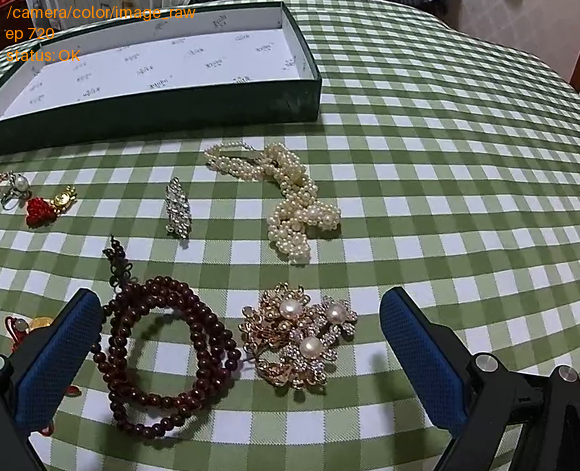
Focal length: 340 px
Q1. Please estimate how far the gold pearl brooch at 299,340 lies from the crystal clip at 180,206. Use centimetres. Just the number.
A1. 9.7

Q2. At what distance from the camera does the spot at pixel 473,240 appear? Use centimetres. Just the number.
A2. 17.9

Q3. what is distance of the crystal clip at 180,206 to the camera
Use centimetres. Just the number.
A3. 17.7

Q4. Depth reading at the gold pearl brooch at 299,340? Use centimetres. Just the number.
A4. 13.6

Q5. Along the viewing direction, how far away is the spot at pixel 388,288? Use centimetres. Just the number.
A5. 16.1

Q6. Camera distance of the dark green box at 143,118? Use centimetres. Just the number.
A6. 21.2

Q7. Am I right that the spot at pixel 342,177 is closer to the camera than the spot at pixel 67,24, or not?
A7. yep

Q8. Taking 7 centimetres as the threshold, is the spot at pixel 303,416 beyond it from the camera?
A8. yep

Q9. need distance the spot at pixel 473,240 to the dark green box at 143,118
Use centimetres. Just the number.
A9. 23.1

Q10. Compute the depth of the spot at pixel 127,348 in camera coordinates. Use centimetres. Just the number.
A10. 13.6

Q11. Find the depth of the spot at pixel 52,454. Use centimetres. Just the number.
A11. 9.7

